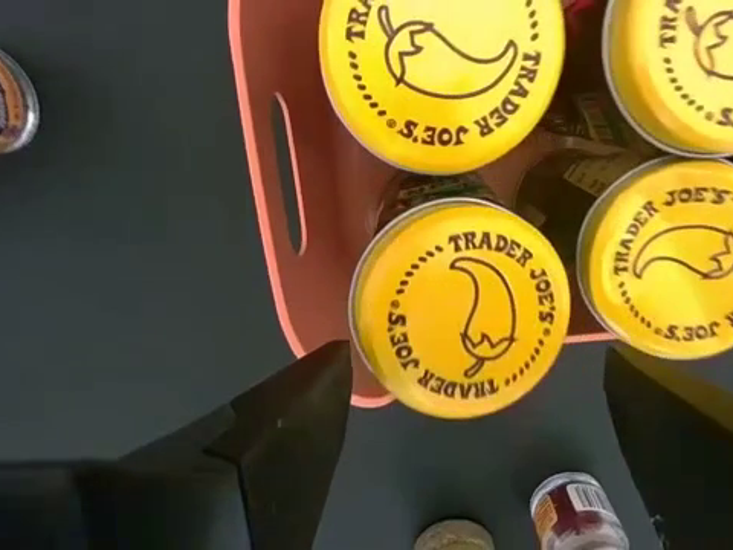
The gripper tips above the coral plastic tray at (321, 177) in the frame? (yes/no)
No.
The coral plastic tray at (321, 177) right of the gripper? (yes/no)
no
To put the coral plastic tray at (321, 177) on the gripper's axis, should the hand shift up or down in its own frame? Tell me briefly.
It's up in the gripper's frame.
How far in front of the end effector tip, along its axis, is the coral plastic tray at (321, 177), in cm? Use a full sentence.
The remaining forward travel before the fingers are even with the coral plastic tray at (321, 177) is 8.4 cm.
